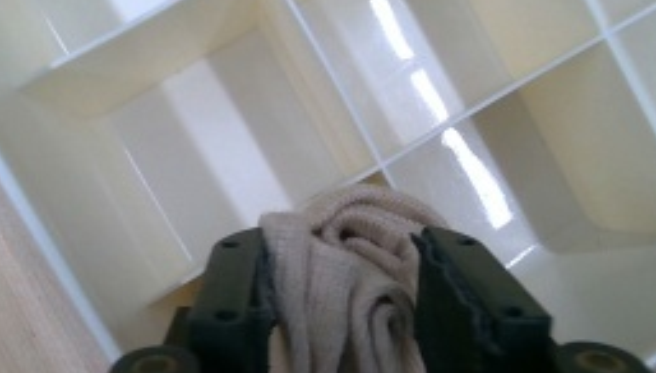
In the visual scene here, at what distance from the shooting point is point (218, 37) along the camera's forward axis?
16.7cm

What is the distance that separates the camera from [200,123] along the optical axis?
175mm

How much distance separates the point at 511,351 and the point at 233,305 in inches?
1.44

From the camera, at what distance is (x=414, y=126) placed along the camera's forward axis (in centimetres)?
18.4

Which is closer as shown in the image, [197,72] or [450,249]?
[450,249]

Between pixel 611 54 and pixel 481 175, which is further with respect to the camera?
pixel 481 175

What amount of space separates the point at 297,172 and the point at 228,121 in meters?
0.03

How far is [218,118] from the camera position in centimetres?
17.6

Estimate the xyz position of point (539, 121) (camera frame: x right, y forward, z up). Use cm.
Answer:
(6.7, 18.4, 2.0)

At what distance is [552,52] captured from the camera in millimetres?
163

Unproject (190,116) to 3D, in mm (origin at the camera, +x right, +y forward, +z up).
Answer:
(-44, 175, 22)

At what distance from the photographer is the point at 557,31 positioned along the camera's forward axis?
15.7 centimetres

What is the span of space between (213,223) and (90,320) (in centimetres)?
8.1

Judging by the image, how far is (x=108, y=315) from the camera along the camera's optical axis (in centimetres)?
10.0

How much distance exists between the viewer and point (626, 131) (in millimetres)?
151

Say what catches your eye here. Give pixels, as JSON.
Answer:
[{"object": "rolled beige sock", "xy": [356, 351]}]

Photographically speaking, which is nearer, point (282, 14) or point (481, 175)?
point (282, 14)

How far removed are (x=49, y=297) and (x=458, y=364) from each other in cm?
14.1
